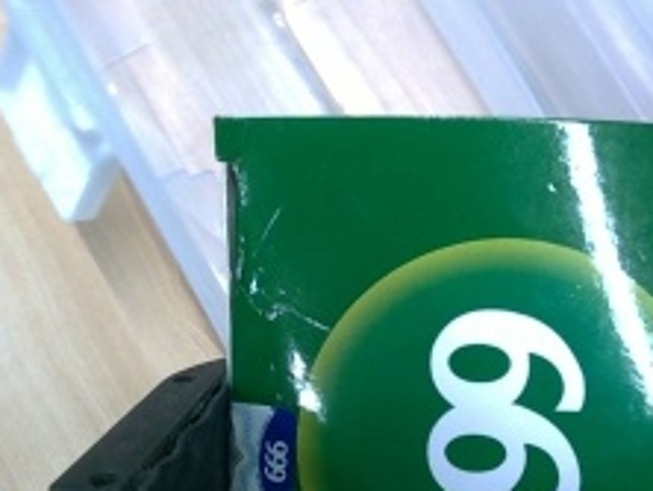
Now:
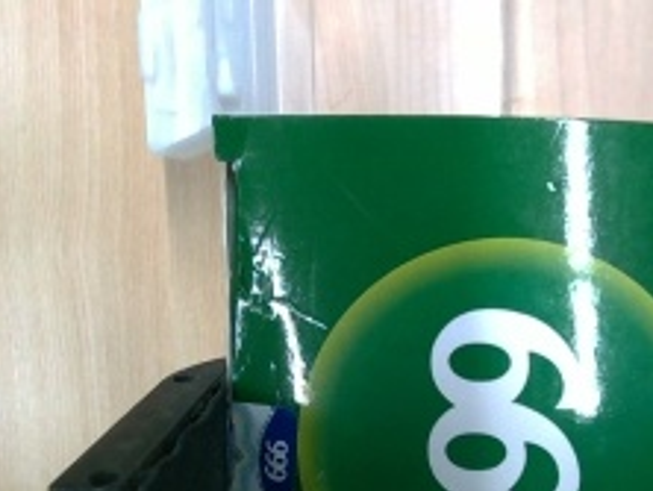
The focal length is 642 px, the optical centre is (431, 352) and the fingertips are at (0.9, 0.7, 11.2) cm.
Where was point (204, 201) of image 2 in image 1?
[135, 255]
